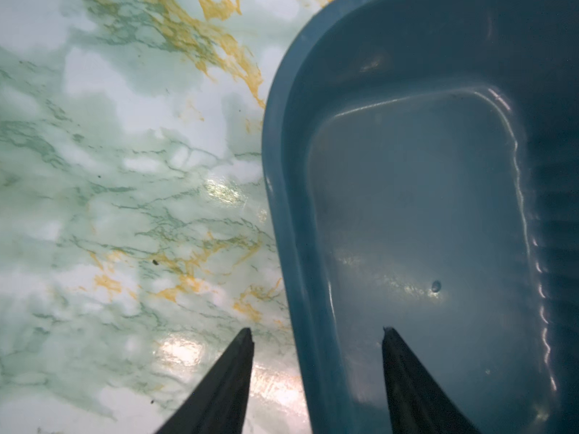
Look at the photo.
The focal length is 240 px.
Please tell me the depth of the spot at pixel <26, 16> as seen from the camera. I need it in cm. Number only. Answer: 12.7
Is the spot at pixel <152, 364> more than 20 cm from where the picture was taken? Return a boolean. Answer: false
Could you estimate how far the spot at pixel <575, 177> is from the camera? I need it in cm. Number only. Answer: 11.2
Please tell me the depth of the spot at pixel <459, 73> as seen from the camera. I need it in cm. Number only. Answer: 12.1
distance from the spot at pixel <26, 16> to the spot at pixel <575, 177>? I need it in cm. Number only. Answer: 28.7
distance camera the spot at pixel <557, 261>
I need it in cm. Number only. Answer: 13.2
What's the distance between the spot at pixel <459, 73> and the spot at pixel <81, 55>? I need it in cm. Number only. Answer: 19.7
